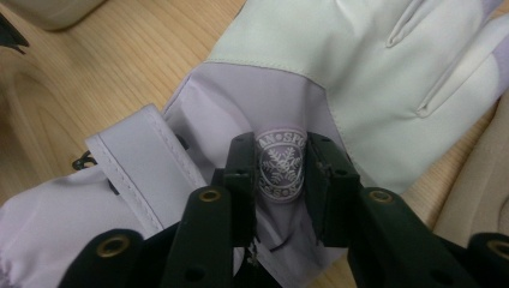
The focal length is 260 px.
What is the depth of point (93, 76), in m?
0.189
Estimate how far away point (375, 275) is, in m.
0.061
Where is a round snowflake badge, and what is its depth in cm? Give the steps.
Pixel: (281, 143)
Opposite edges: (281, 130), (281, 201)
Apparent span = 201 - 130 = 71 px
Physical span ~ 2.6 cm
Depth = focal length * physical span / apparent span = 260 * 2.6 / 71 = 9.5 cm
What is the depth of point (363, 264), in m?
0.067
